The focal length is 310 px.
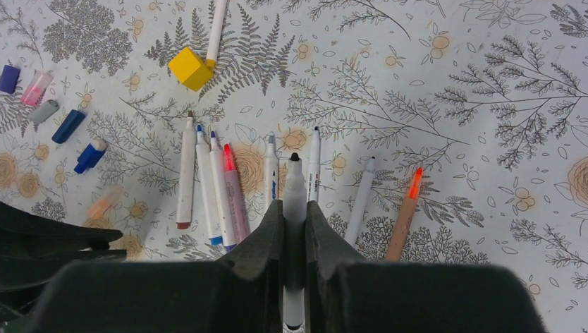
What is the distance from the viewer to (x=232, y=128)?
28.9cm

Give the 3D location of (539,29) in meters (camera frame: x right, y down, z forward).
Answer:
(0.194, -0.108, 0.238)

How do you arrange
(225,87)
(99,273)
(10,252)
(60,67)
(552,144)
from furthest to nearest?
(60,67) > (225,87) > (552,144) > (10,252) > (99,273)

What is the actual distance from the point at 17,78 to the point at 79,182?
15.0cm

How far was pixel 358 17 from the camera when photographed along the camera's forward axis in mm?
271

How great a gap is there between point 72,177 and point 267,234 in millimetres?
322

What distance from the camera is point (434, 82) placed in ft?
0.828

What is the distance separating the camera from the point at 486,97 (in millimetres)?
243

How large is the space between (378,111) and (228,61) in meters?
0.149

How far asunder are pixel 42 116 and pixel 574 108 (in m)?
0.498

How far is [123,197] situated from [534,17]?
0.401m

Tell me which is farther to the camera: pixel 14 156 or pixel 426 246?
pixel 14 156

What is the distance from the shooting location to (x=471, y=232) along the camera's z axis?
237 millimetres

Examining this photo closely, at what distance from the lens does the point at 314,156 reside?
263 mm

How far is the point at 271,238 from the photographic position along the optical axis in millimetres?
95

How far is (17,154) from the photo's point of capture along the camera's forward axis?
0.344 metres

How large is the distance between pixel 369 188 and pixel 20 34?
1.413ft

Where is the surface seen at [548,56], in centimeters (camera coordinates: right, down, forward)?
(20.0, -8.6, 23.5)

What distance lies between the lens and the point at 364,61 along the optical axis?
267 mm

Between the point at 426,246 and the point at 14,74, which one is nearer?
the point at 426,246

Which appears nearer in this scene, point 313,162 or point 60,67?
point 313,162

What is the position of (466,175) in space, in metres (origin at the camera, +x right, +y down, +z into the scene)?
(0.138, 0.007, 0.242)

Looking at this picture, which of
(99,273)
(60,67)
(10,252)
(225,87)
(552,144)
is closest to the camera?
(99,273)
